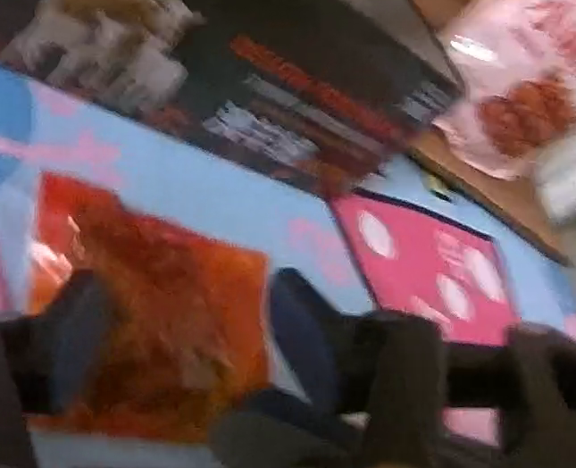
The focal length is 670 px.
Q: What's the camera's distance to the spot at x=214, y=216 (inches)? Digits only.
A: 9
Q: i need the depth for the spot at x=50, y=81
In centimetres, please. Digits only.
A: 20
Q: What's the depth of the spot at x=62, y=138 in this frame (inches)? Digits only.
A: 8
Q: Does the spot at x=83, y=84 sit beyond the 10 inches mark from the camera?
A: no
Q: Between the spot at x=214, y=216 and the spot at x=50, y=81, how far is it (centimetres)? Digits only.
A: 8
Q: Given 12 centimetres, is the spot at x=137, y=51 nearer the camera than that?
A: no
